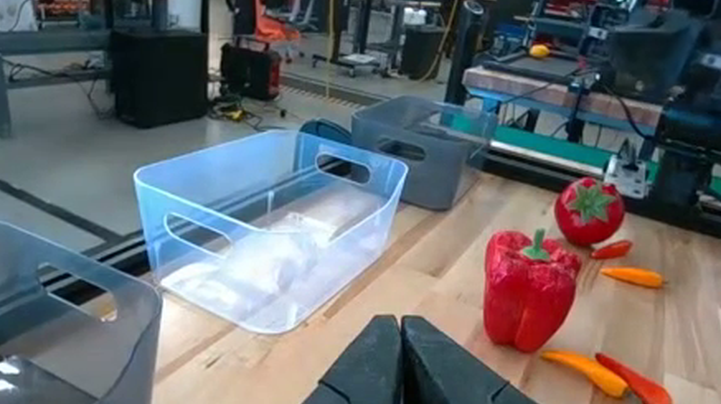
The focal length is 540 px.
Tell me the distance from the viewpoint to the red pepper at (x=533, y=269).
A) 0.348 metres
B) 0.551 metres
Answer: A) 0.348 metres
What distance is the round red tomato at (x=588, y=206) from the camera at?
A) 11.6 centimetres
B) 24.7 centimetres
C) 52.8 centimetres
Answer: C) 52.8 centimetres
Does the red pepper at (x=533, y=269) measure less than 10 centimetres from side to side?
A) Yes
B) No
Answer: A) Yes
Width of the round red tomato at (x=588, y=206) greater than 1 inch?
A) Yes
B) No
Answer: A) Yes
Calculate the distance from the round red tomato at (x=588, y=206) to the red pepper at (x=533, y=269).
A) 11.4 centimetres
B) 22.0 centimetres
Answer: B) 22.0 centimetres
